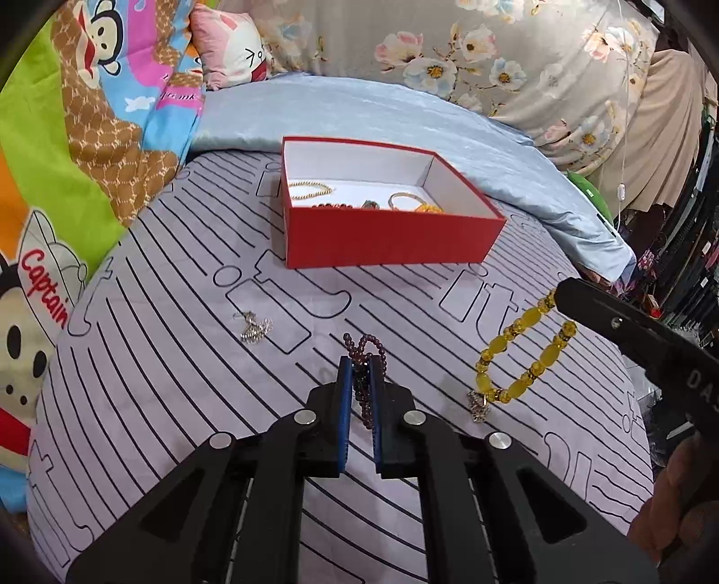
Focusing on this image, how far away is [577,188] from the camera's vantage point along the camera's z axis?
0.827m

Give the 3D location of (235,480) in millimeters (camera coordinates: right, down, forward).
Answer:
(-34, 52, 58)

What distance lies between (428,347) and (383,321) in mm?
43

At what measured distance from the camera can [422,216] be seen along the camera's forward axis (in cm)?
23.0

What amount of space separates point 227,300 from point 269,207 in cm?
13.8

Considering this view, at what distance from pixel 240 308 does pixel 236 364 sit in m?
0.048

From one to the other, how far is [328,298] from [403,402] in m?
0.152

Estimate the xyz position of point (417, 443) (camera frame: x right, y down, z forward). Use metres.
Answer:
(0.016, 0.043, 0.069)

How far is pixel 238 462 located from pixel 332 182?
1.188 feet

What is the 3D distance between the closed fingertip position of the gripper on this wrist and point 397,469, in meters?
0.069

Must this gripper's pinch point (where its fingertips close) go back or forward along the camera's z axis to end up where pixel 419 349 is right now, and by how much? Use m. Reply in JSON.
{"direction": "forward", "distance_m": 0.085}

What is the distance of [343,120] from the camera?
1.608 ft

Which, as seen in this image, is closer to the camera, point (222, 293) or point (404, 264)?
point (222, 293)

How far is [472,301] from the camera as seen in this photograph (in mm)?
264

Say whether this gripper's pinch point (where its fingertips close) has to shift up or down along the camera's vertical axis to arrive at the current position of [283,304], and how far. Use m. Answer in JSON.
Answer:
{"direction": "up", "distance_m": 0.025}

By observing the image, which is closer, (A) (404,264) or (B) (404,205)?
(A) (404,264)

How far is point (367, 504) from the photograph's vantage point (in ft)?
0.432

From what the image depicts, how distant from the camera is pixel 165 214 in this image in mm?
256

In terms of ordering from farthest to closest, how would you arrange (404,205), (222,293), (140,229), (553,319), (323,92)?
(323,92) → (404,205) → (553,319) → (140,229) → (222,293)

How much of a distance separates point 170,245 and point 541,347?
1.299 ft

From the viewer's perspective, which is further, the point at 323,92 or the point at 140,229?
the point at 323,92

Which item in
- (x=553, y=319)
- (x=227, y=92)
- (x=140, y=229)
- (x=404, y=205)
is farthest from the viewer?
(x=227, y=92)

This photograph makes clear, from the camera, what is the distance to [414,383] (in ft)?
0.641

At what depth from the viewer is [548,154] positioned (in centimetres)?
97.6

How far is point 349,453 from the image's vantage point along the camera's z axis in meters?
0.153

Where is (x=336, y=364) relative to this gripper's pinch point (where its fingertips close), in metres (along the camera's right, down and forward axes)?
(-0.016, 0.017, 0.063)

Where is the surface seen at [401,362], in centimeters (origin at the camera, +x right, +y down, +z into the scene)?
(3.2, 5.4, 20.5)
